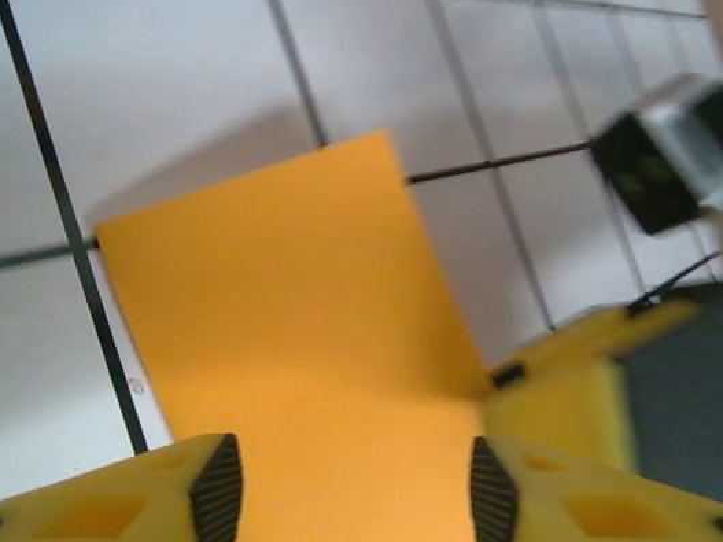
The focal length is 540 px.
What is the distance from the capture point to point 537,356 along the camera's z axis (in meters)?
0.18

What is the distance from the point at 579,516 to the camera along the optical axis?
0.234ft

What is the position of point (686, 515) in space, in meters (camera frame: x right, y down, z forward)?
(0.039, 0.029, 0.066)

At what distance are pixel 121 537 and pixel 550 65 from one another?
0.35 m

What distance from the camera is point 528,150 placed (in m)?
0.30

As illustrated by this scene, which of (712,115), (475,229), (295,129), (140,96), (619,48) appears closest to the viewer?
(712,115)

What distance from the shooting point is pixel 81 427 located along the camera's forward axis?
0.15 metres

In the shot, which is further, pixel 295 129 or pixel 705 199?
pixel 295 129

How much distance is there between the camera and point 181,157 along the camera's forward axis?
0.597 ft

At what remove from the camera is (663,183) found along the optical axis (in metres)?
0.17

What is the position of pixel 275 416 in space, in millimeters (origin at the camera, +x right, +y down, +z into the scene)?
(-28, 47, 175)

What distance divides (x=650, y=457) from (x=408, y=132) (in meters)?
0.17

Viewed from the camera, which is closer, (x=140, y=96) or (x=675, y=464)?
(x=675, y=464)

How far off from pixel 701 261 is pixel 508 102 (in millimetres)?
201

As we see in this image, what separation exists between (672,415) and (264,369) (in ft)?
0.38

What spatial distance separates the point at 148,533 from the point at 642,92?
0.45 m

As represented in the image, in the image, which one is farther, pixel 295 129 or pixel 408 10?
pixel 408 10

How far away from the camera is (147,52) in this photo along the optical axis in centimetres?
18.3

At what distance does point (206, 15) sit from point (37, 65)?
65mm

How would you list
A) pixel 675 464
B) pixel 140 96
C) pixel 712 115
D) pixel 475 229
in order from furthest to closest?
1. pixel 475 229
2. pixel 140 96
3. pixel 712 115
4. pixel 675 464

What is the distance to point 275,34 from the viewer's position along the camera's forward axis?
8.53 inches

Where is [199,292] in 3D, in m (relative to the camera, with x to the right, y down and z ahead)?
(-0.052, 0.007, 0.172)

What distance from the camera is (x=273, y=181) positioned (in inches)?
7.29
